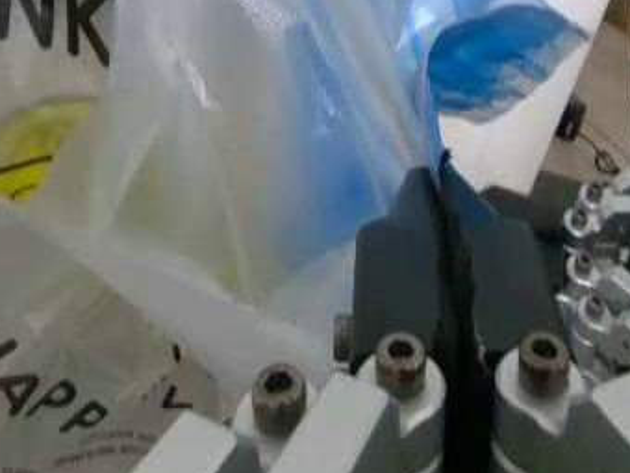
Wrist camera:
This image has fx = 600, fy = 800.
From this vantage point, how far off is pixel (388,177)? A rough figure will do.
15 cm
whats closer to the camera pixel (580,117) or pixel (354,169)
pixel (354,169)
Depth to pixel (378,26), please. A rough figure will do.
15 cm
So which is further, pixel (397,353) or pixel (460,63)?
pixel (460,63)
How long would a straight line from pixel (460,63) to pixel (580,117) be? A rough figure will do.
209 cm
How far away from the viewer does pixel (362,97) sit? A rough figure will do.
15 cm
